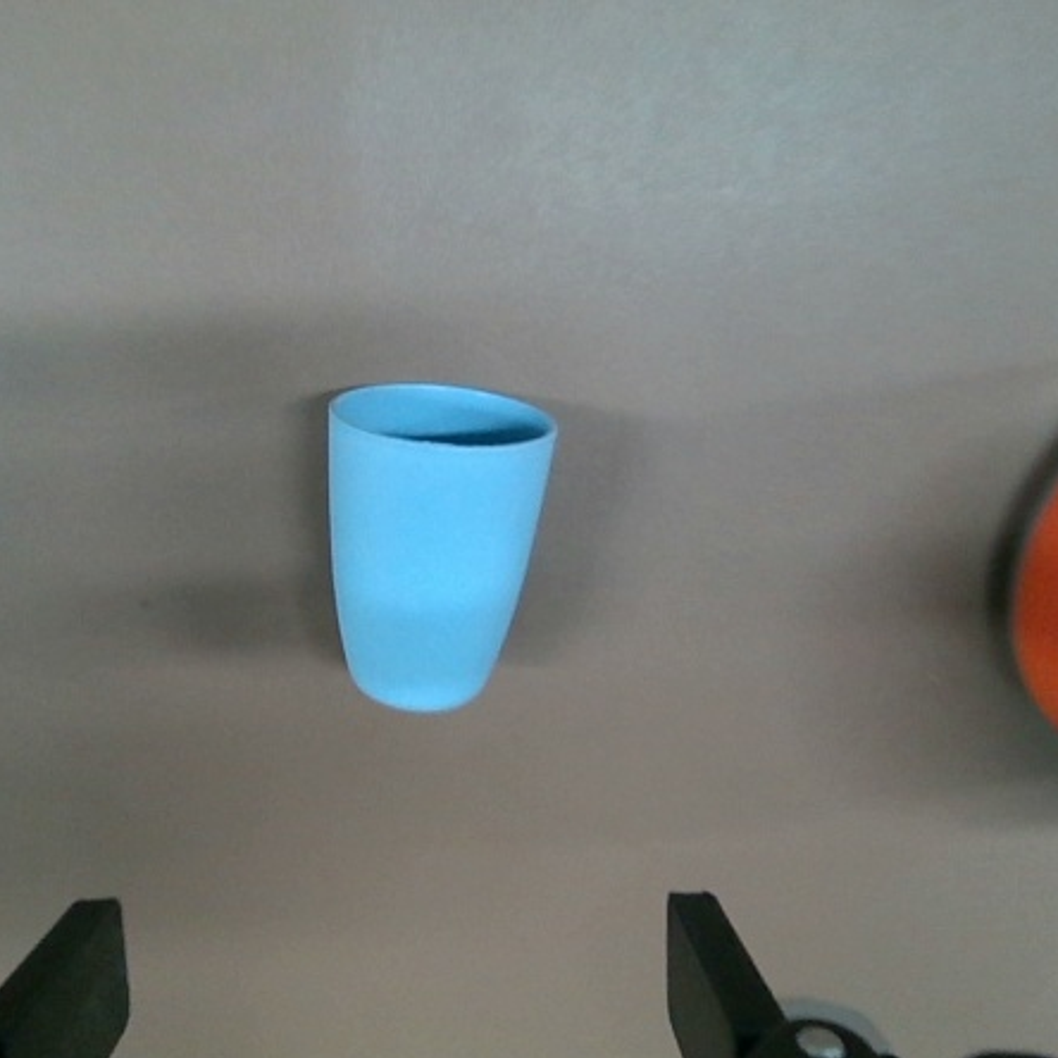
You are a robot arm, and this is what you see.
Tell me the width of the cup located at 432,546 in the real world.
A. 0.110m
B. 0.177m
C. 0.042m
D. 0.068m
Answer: D.
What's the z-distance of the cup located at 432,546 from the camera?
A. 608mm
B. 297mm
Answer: B.
